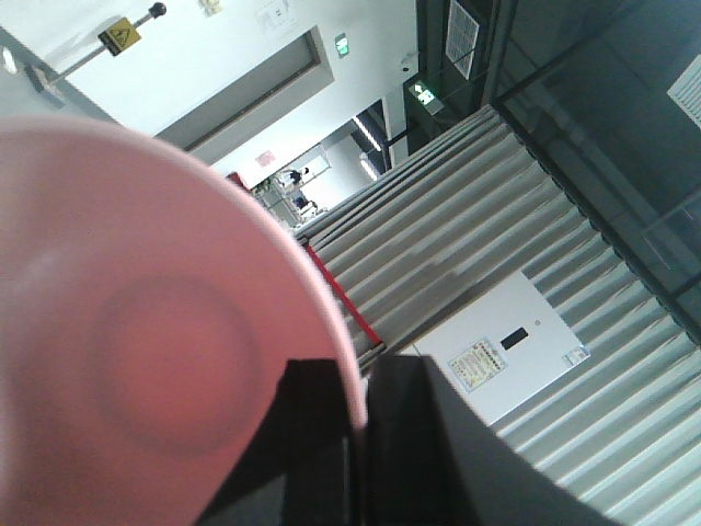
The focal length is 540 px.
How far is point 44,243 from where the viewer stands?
0.147 metres

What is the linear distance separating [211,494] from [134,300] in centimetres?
6.1

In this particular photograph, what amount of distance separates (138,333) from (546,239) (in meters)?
3.349

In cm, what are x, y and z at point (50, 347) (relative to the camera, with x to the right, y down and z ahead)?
(-8.6, 2.8, 15.7)

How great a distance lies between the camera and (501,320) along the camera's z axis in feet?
9.537

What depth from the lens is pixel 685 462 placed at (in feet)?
8.612

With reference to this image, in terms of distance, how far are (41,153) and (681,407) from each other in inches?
127.59

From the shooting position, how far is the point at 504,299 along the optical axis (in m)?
2.949

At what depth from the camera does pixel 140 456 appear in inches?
6.37

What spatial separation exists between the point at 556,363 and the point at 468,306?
1.740 ft

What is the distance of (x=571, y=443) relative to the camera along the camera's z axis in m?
2.764

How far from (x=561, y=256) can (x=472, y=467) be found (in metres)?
3.310

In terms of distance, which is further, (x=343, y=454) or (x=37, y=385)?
(x=37, y=385)

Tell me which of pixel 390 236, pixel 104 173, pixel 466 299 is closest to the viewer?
pixel 104 173

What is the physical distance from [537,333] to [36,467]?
2964mm

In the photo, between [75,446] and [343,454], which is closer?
[343,454]

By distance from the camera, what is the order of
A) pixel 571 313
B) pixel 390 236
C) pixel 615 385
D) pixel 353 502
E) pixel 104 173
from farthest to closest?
pixel 390 236 > pixel 571 313 > pixel 615 385 > pixel 104 173 > pixel 353 502

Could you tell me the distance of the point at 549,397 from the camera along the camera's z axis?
2.845 m

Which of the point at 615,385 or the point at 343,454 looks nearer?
the point at 343,454

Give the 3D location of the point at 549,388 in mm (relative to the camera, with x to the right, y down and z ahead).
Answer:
(1066, 729, 2865)

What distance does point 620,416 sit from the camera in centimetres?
276.4

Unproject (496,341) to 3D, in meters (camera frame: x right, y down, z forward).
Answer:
(0.791, 0.482, 2.863)

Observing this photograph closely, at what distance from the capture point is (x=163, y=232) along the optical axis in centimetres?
15.0
